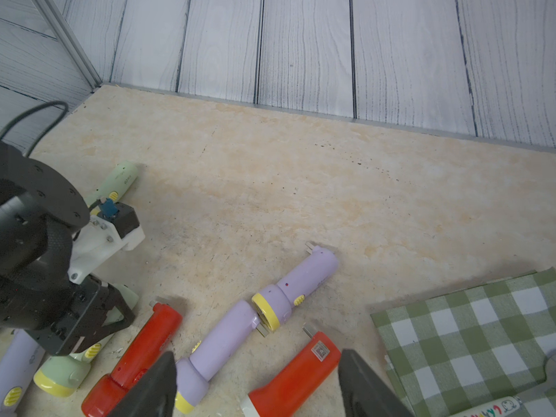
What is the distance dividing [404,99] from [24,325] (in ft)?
1.978

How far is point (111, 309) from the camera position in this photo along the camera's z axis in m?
0.238

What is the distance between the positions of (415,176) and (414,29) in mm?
216

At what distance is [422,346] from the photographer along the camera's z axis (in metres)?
0.262

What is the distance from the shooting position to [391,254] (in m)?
0.337

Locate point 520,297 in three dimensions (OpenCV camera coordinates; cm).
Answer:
(26.9, 9.3, 27.6)

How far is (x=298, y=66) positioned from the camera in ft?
1.605

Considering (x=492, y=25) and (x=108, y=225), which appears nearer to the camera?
(x=108, y=225)

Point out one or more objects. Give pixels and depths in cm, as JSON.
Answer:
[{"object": "square label", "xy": [321, 350], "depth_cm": 25.0}]

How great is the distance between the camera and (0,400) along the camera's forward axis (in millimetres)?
219

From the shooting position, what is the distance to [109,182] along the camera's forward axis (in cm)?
38.1

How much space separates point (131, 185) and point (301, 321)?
14.97 inches

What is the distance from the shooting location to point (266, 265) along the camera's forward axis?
333mm

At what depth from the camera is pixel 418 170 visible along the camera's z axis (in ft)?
1.377

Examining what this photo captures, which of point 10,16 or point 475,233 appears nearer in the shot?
point 475,233

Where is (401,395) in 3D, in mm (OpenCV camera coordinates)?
(127, 181, 243)

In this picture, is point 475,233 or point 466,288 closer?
point 466,288

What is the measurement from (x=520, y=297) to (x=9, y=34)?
96.9cm
